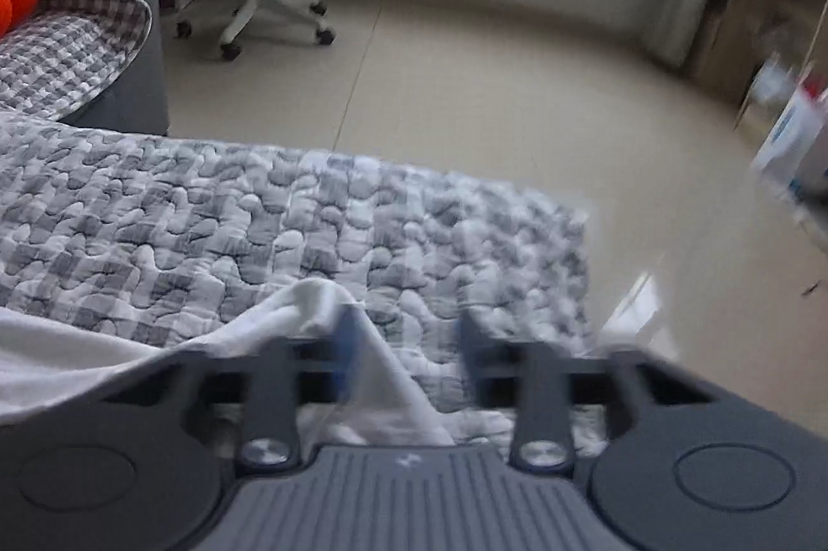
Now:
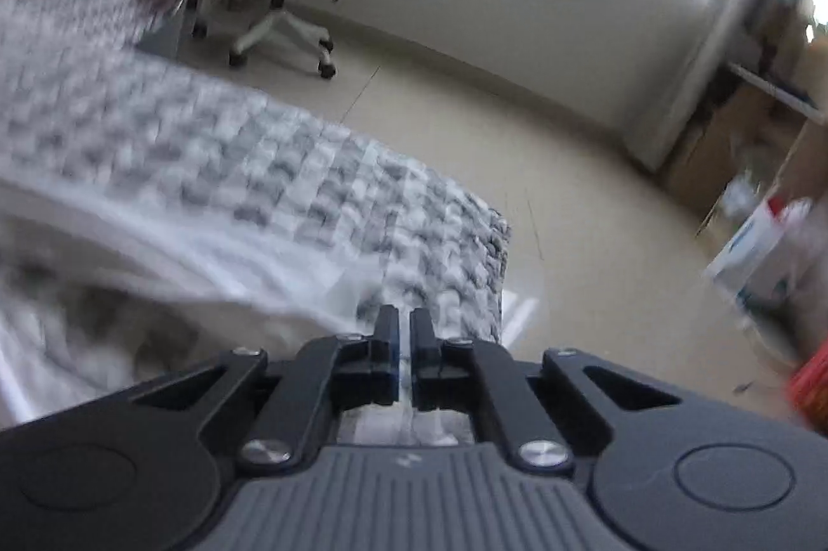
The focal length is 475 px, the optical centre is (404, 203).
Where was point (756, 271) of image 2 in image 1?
[803, 161]
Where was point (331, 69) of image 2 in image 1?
[329, 34]
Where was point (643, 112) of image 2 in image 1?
[655, 7]
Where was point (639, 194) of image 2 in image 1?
[669, 94]
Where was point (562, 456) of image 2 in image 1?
on the gripper
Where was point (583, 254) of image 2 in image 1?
[629, 173]
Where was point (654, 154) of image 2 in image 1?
[675, 49]
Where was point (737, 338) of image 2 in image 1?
[795, 233]
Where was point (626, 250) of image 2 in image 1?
[670, 158]
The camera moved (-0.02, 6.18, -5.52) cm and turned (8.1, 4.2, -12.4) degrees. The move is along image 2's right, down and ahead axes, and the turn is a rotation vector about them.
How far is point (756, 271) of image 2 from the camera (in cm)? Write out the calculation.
In image 1: (803, 161)
Lens distortion: too large to triangulate
Depth ≈ 117.5 cm
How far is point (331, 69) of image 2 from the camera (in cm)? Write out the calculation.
In image 1: (329, 34)
Lens distortion: too large to triangulate
Depth ≈ 158.5 cm
